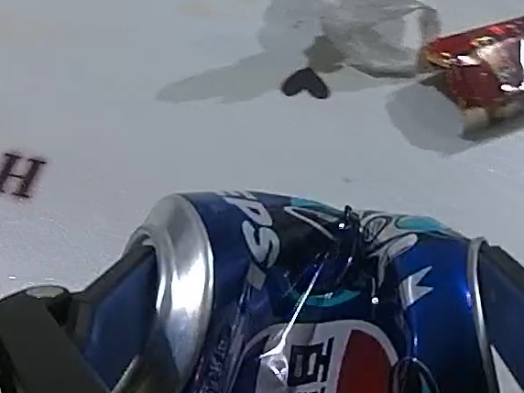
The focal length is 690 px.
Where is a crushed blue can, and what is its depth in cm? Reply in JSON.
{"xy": [307, 322], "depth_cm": 12.9}
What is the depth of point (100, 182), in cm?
33.2
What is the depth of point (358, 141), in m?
0.367
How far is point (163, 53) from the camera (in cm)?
39.8
